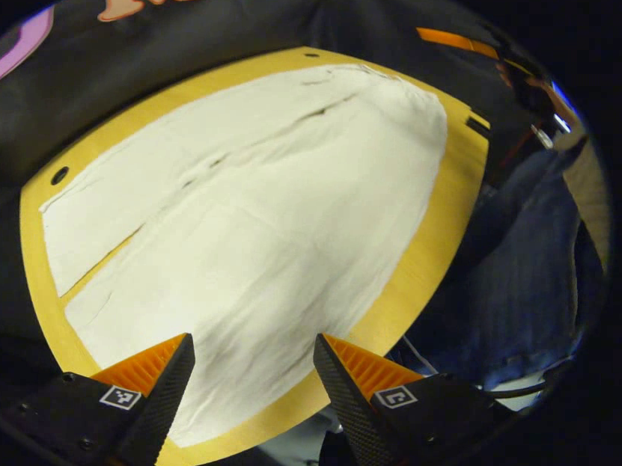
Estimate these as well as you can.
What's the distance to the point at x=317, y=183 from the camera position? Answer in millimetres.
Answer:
280
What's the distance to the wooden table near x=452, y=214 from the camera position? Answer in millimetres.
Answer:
287
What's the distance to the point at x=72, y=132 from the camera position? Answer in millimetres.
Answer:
262
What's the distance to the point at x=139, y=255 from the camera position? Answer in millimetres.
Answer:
210
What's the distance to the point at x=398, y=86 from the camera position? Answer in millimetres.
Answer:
419
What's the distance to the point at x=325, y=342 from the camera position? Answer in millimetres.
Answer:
133
